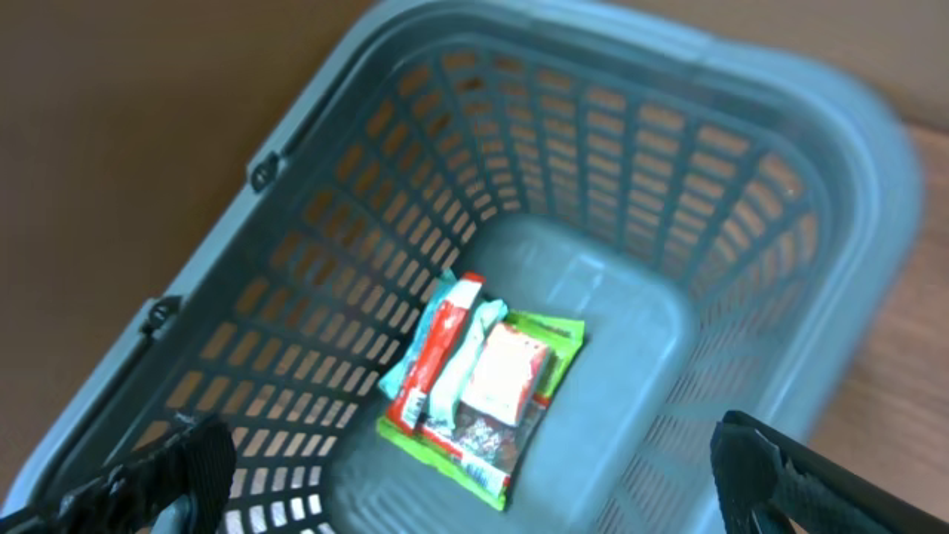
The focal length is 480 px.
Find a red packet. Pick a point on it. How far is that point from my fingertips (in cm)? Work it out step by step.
Where the fingertips would meet: pixel (472, 438), depth ≈ 9.5 cm
Red packet: pixel (450, 321), depth ≈ 42.6 cm
Ahead = object depth - fingertip depth = 42.6 - 9.5 = 33.1 cm
Right of the fingertips ≈ -2.3 cm
Down from the fingertips ≈ 1.3 cm
Total distance = √(ahead² + right² + down²) = √(33.1² + (-2.3)² + 1.3²) = 33.2 cm
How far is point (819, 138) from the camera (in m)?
0.20
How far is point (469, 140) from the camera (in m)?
0.40
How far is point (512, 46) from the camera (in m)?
0.29
